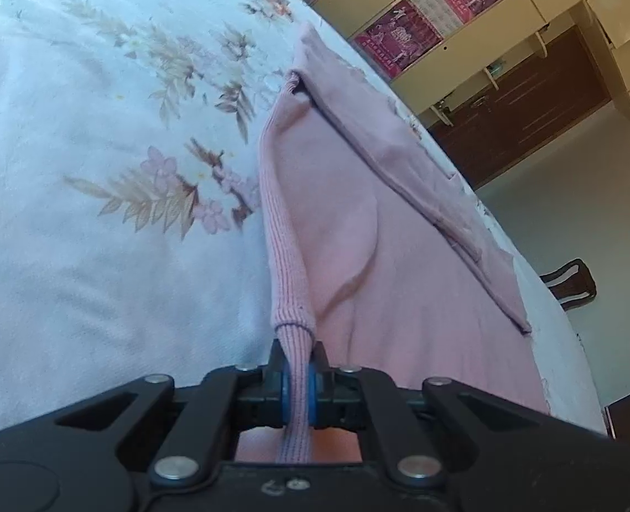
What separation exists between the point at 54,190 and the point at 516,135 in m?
3.840

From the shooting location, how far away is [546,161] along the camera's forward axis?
328.6 centimetres

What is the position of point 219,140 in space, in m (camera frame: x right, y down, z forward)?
(-0.055, -0.067, 0.229)

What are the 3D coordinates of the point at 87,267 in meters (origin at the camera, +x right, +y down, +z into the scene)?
(-0.080, 0.004, 0.130)

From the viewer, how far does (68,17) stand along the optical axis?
170 mm

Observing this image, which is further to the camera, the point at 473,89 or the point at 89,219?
the point at 473,89

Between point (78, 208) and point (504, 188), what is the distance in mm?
3950

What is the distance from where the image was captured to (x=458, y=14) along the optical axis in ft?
7.348

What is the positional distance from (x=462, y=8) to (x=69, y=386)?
2869mm

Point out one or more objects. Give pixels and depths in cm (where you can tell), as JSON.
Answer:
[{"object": "pink knit sweater", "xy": [392, 259]}, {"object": "dark chair", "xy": [572, 283], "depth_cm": 247.7}, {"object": "floral bedsheet", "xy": [33, 209], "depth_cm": 12.0}]

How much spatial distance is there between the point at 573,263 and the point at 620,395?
1.047 meters

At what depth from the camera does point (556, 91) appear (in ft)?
9.588

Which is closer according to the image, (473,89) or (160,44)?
(160,44)

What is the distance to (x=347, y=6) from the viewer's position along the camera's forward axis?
2.273 metres

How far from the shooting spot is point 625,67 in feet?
7.308

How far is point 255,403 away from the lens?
0.098 metres

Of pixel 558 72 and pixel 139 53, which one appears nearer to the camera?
pixel 139 53

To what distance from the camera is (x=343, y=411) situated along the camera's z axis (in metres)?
0.100
